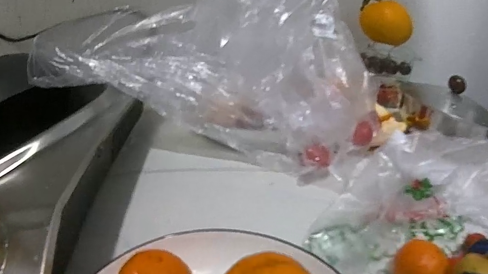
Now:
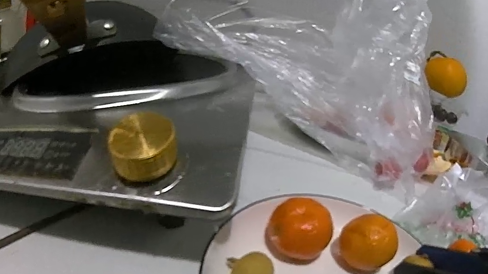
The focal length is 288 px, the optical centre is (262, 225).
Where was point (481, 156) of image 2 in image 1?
[444, 107]
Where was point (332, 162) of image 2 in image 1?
[246, 162]
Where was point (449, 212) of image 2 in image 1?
[395, 198]
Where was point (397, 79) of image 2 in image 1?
[300, 39]
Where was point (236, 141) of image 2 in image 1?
[50, 209]
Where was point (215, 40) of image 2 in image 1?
[82, 68]
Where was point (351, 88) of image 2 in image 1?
[238, 69]
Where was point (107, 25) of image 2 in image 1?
out of view
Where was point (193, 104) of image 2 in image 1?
[37, 163]
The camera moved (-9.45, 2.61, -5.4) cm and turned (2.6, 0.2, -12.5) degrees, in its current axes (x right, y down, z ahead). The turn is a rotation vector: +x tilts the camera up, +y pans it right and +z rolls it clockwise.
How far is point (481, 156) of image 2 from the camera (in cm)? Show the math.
Match in image 1: (444, 107)
Lens distortion: too large to triangulate
Depth ~ 35.6 cm
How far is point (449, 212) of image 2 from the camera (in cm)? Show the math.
Match in image 1: (395, 198)
Lens distortion: too large to triangulate
Depth ~ 26.2 cm
